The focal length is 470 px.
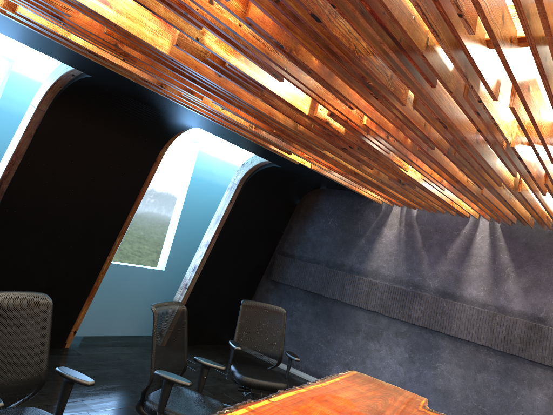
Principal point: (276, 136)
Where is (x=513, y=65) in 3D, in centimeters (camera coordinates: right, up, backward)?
(111, 33, -222)

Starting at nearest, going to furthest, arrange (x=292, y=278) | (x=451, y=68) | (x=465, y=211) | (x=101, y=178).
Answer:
(x=451, y=68) < (x=101, y=178) < (x=465, y=211) < (x=292, y=278)

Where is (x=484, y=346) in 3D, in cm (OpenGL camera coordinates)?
(274, -275, -622)

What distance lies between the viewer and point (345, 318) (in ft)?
24.4

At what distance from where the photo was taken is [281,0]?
2084mm

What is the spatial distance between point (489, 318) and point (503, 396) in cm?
92

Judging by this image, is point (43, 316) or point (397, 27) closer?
point (397, 27)

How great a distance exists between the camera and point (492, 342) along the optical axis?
20.2ft

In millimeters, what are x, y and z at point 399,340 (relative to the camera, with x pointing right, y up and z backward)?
(1788, -2958, -6863)

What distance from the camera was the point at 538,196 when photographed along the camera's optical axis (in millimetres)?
4460

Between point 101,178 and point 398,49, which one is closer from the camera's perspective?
point 398,49

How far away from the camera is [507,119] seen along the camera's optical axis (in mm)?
3084

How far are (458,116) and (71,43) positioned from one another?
9.00 ft

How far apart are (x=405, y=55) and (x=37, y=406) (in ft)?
14.5

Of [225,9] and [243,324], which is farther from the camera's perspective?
[243,324]

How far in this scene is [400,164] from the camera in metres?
4.63

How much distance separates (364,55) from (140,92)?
2.94 m

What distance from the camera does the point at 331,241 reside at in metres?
8.01

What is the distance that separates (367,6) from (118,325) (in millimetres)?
6882

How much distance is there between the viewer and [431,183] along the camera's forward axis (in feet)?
16.9

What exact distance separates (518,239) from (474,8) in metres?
5.43

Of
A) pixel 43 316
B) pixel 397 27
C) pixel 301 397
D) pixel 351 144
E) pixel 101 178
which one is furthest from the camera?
pixel 101 178

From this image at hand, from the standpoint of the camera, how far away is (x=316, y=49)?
2.53m
